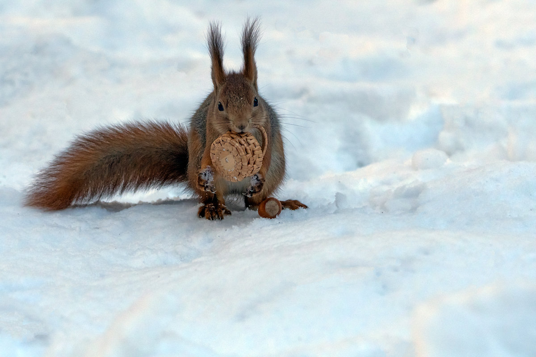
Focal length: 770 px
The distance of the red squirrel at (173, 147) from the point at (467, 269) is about 303 mm.
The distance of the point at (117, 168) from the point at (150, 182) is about 32 mm.
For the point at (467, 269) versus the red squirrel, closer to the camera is the point at (467, 269).
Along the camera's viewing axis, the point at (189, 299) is 404 mm out.
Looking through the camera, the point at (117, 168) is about 608 mm away.
